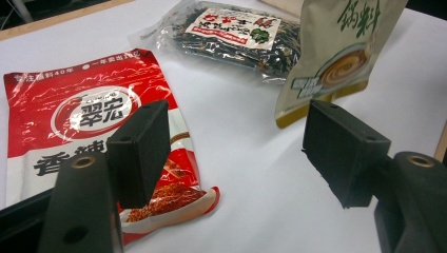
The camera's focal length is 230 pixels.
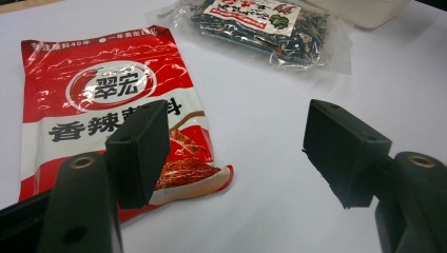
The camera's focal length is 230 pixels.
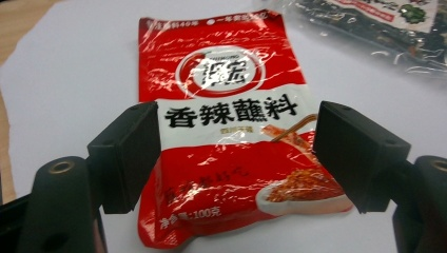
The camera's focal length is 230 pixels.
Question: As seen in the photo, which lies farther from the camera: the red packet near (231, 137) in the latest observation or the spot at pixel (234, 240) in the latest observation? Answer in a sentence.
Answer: Of the red packet near (231, 137) in the latest observation and the spot at pixel (234, 240) in the latest observation, the one farther from the camera is the red packet near (231, 137) in the latest observation.

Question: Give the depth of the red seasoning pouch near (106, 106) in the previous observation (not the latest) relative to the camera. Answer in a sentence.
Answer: The camera sees the red seasoning pouch near (106, 106) in the previous observation (not the latest) at a depth of 219 mm.

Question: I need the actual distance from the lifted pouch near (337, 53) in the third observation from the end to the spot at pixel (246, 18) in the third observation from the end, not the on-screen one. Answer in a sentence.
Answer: The direct distance between the lifted pouch near (337, 53) in the third observation from the end and the spot at pixel (246, 18) in the third observation from the end works out to 201 mm.

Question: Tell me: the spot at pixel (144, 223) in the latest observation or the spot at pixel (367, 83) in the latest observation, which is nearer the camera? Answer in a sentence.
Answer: Between the spot at pixel (144, 223) in the latest observation and the spot at pixel (367, 83) in the latest observation, the one that comes first in depth is the spot at pixel (144, 223) in the latest observation.

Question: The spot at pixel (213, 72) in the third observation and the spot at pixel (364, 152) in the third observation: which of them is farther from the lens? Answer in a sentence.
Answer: Of the spot at pixel (213, 72) in the third observation and the spot at pixel (364, 152) in the third observation, the more distant from the viewpoint is the spot at pixel (213, 72) in the third observation.

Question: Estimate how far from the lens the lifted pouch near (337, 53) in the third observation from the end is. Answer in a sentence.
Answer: Along the camera's viewing axis, the lifted pouch near (337, 53) in the third observation from the end is 187 mm out.

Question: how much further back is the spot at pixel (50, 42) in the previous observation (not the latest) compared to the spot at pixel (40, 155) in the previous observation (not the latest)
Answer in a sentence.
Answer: The spot at pixel (50, 42) in the previous observation (not the latest) is more remote from the camera than the spot at pixel (40, 155) in the previous observation (not the latest) by 73 mm.

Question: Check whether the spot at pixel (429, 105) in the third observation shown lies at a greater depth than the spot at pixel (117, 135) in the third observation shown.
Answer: Yep

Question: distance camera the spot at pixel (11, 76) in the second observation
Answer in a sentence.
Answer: The estimated depth of the spot at pixel (11, 76) in the second observation from the camera is 236 mm.

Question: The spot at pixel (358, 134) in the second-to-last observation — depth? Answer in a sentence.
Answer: The spot at pixel (358, 134) in the second-to-last observation is at a depth of 77 mm.

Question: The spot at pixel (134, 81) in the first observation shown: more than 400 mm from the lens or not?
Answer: Nope

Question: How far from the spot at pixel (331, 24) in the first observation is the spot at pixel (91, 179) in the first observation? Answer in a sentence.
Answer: From the spot at pixel (91, 179) in the first observation to the spot at pixel (331, 24) in the first observation it is 177 mm.

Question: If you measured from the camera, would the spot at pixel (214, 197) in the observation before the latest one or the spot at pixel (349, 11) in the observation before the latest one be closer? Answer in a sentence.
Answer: In the comparison between the spot at pixel (214, 197) in the observation before the latest one and the spot at pixel (349, 11) in the observation before the latest one, the closer to the camera is the spot at pixel (214, 197) in the observation before the latest one.

